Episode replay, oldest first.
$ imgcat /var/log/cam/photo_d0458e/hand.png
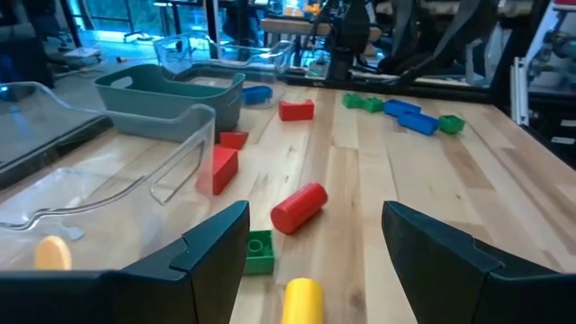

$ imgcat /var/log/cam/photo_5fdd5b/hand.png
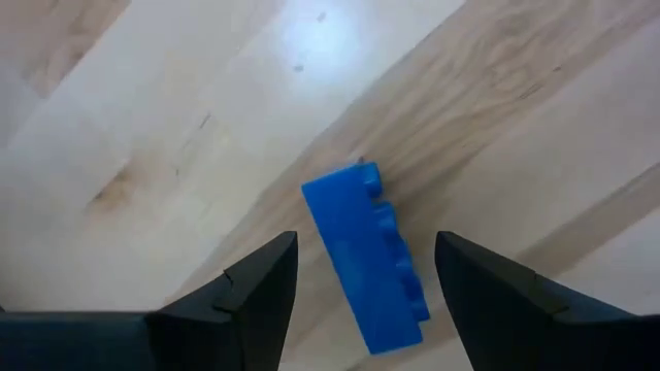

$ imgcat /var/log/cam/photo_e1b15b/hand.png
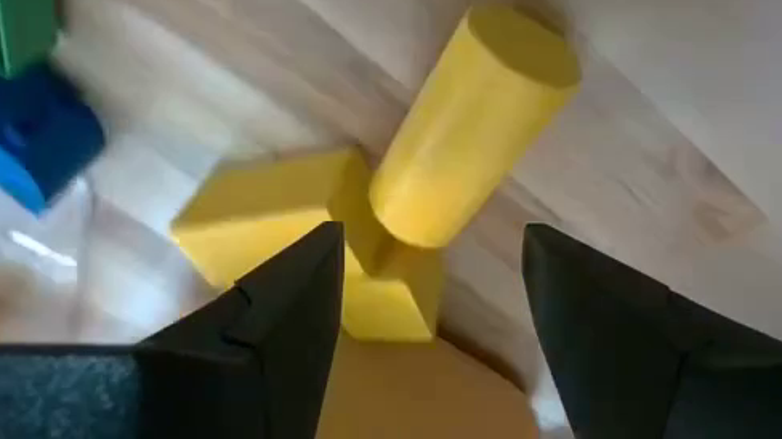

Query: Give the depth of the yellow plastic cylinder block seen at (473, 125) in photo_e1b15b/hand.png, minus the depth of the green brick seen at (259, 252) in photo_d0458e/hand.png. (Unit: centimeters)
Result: -12.7cm
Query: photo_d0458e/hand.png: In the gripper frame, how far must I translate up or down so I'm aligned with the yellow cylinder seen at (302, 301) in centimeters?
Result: down by 9.6cm
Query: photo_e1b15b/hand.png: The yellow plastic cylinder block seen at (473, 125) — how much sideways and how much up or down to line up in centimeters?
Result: right by 0.8cm and up by 2.3cm
